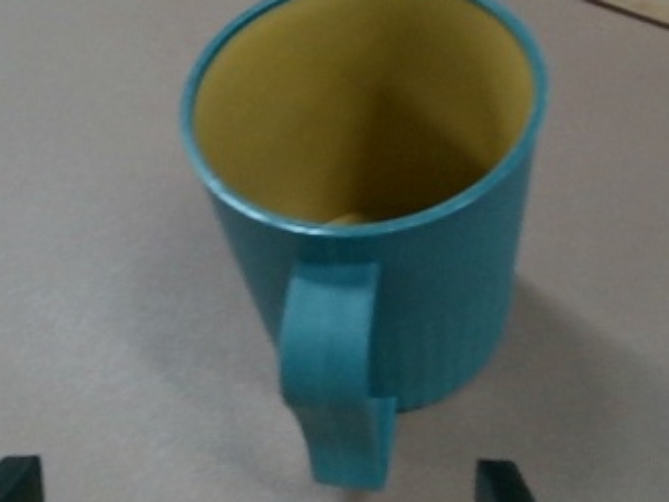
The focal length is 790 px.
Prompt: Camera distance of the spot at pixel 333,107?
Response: 23.4cm.

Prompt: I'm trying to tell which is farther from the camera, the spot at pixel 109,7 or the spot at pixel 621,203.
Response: The spot at pixel 109,7.

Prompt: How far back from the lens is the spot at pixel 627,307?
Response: 24.7cm.

